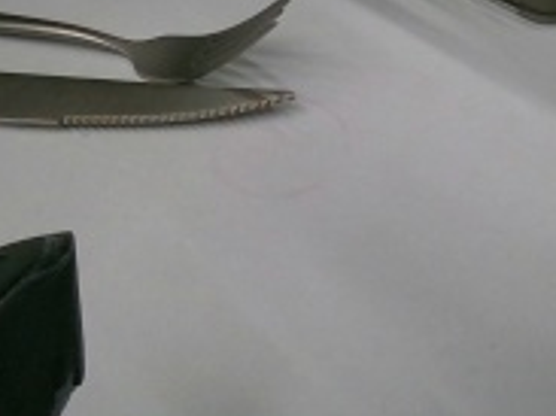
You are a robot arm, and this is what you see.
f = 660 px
the fork at pixel <141, 47> depth value: 223 mm
the spot at <150, 59> depth value: 219 mm
the spot at <420, 241> depth value: 162 mm
the spot at <350, 13> depth value: 225 mm
